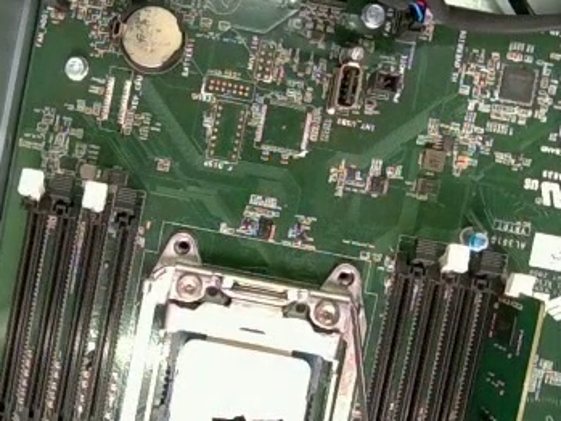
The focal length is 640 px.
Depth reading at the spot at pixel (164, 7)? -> Approx. 20.4 centimetres
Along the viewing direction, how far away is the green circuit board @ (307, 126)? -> Approx. 21.5 centimetres
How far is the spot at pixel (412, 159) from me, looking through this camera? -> Approx. 21.9 centimetres
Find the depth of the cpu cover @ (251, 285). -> Approx. 21.1 centimetres
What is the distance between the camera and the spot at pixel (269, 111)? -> Approx. 21.4 centimetres
